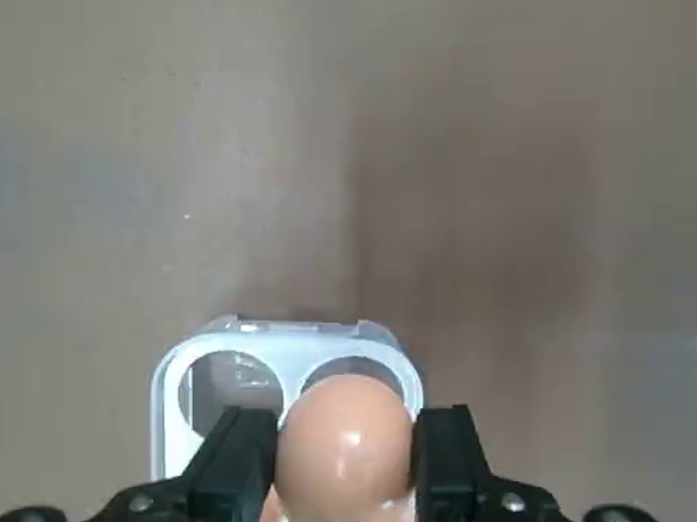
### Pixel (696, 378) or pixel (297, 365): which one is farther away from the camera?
Pixel (696, 378), I'd say.

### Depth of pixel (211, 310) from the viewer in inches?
Roughly 9.2 in from the viewpoint.

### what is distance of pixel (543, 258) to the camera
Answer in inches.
It's 9.1 in away.

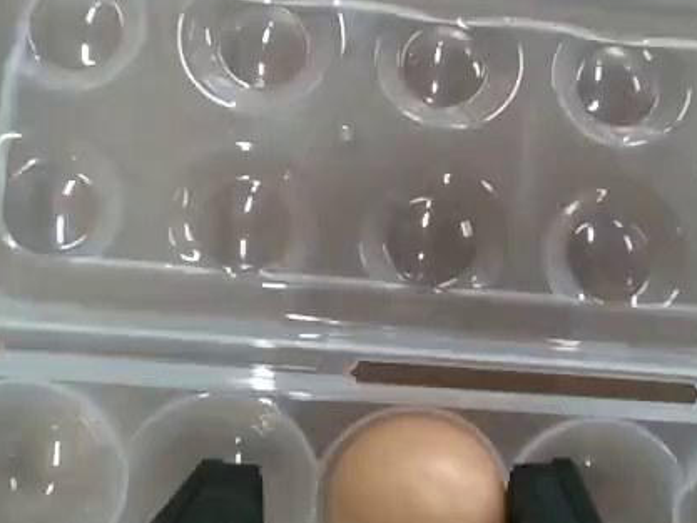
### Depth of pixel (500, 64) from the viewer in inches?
Roughly 6.6 in from the viewpoint.

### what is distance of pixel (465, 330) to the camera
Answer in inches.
It's 6.3 in away.

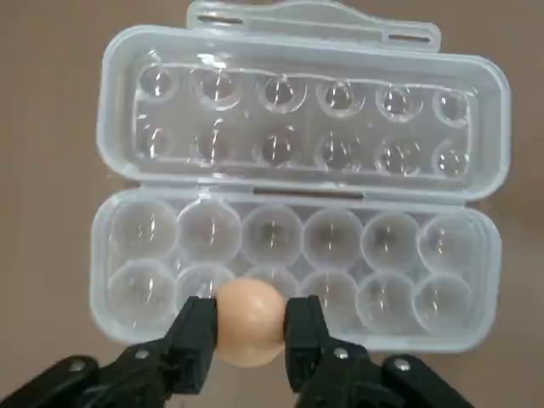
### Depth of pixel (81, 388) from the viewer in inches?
Roughly 3.3 in from the viewpoint.

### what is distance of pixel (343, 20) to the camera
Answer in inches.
It's 9.5 in away.

